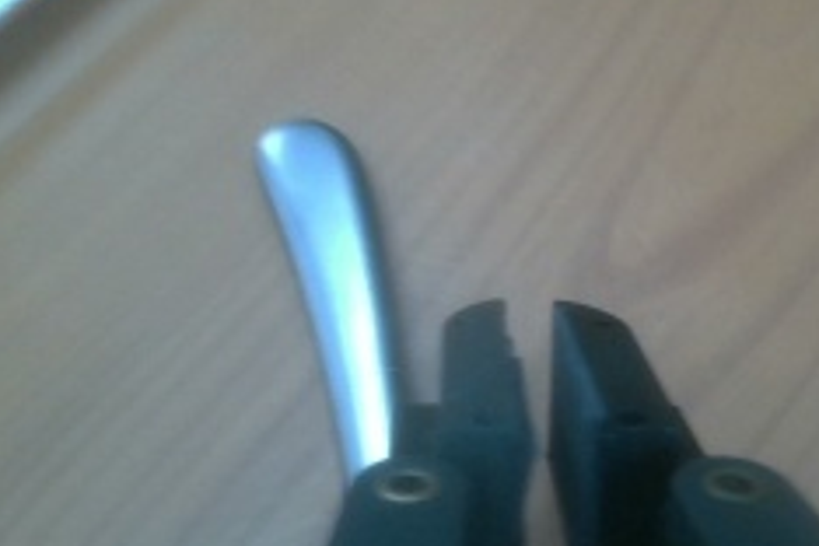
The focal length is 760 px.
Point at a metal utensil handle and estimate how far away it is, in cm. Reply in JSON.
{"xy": [330, 274], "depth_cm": 13.2}
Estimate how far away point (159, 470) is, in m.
0.125
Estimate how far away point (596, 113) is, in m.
0.149
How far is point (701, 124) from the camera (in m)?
0.149
